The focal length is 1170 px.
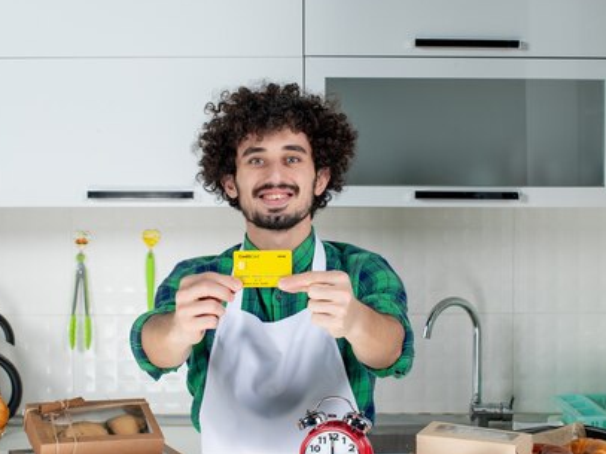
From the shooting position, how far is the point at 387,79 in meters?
2.79

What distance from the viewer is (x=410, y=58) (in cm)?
277

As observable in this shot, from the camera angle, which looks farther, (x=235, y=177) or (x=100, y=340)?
(x=100, y=340)

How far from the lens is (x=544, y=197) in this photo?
2.82 meters

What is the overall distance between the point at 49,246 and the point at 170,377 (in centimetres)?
48

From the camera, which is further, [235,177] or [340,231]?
[340,231]

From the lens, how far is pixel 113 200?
9.00 feet

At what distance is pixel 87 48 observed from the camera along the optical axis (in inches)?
108

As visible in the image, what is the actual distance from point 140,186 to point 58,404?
107 centimetres

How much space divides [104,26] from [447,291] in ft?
3.77

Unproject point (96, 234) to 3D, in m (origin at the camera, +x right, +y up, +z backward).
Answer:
(-0.55, -0.02, -3.14)

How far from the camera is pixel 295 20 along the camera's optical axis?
8.99 feet

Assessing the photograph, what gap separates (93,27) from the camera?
9.00 ft

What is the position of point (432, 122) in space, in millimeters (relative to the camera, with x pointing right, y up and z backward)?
(313, 252, -2826)

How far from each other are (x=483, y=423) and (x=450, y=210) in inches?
22.4

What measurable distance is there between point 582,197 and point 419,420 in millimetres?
739

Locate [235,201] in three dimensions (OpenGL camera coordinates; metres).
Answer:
(-0.14, 0.05, -2.37)

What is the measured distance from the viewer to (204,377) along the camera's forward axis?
2343 mm

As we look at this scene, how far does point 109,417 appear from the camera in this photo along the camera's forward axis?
1.71m

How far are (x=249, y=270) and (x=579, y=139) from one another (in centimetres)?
130
